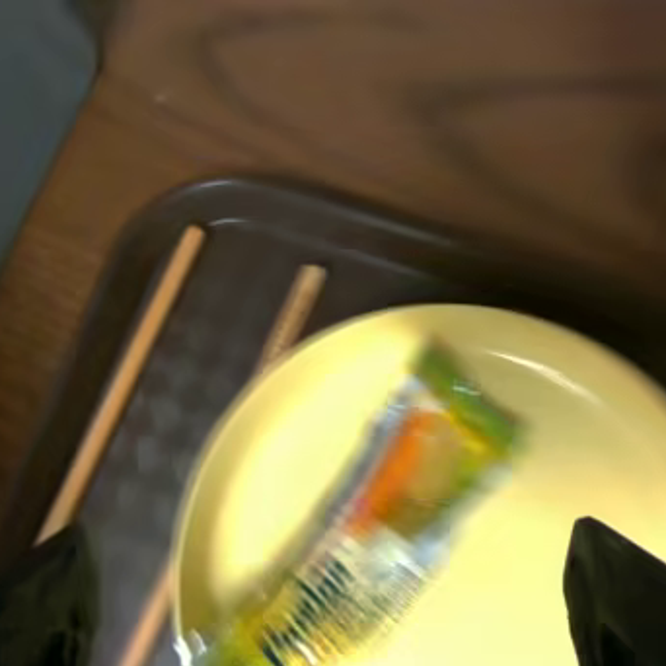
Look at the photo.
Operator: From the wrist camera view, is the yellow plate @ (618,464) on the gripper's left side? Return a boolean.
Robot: False
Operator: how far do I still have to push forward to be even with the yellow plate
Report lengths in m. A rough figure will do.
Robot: 0.11 m.
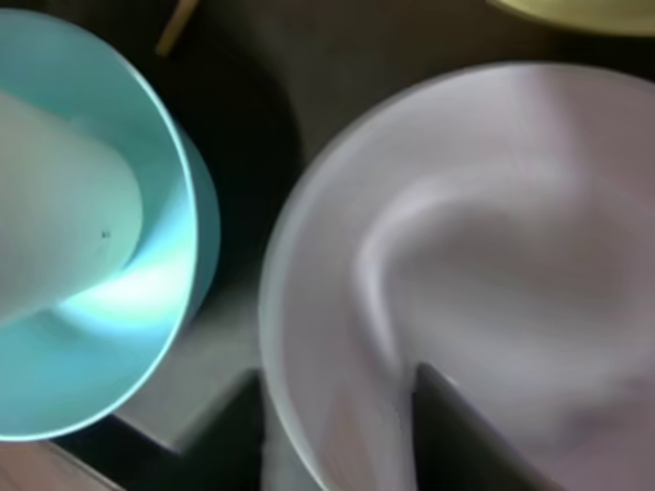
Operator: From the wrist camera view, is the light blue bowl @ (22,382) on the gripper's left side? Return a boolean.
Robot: True
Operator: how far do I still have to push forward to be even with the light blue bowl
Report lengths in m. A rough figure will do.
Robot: 0.04 m.
